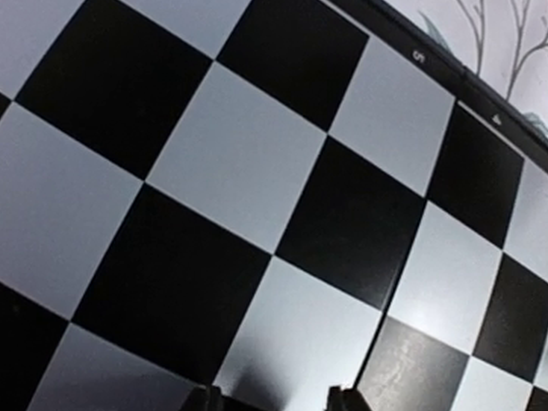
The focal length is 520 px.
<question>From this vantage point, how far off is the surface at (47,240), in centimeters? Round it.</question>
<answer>9 cm or so.</answer>
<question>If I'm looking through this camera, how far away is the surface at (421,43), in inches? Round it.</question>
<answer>5 in.</answer>
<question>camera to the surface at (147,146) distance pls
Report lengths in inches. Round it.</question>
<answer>That's 4 in.</answer>
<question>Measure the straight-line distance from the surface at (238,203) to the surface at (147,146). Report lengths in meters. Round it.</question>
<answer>Roughly 0.02 m.</answer>
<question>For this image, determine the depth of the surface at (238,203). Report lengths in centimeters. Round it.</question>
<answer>11 cm from the camera.</answer>
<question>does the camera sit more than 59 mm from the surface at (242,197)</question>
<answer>yes</answer>
